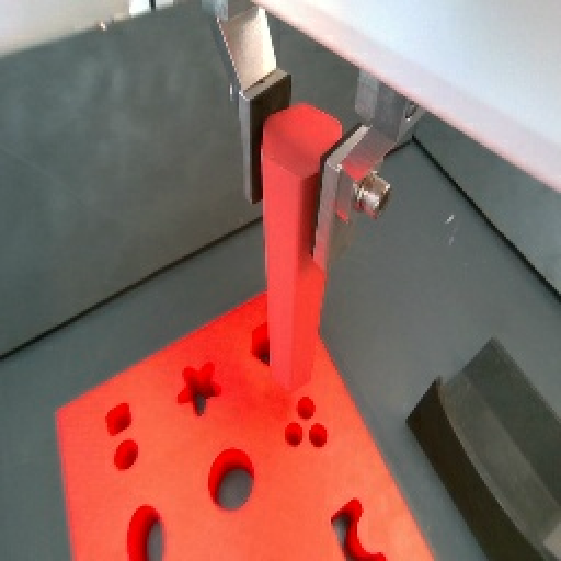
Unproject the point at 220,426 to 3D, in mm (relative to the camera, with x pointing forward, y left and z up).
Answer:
(285, 45, -89)

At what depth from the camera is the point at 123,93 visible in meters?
0.374

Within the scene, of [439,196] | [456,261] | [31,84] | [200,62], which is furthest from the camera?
[439,196]

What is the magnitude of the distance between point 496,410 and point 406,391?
8.4 cm

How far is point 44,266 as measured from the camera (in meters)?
0.367

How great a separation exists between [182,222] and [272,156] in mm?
313

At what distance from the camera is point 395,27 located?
68 mm

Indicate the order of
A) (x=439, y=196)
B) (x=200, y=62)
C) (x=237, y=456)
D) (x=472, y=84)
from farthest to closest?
(x=439, y=196) > (x=200, y=62) > (x=237, y=456) > (x=472, y=84)

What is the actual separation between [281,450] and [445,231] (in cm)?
31.7

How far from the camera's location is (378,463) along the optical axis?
10.70 inches

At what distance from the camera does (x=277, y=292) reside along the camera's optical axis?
0.170 meters

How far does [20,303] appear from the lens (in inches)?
14.25

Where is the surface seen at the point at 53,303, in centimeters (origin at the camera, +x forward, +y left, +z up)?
(37.4, 24.2, -1.7)

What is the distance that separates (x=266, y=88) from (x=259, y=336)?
0.227m

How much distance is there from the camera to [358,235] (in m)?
0.443

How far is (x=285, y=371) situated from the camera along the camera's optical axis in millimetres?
215

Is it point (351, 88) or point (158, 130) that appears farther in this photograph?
point (351, 88)

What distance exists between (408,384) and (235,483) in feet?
0.619

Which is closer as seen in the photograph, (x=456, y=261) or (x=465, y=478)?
(x=465, y=478)

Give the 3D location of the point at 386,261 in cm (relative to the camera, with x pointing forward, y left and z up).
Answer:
(42.5, -14.0, 2.0)

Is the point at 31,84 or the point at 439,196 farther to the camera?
the point at 439,196

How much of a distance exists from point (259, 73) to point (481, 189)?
1.478 ft

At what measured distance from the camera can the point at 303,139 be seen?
127 mm
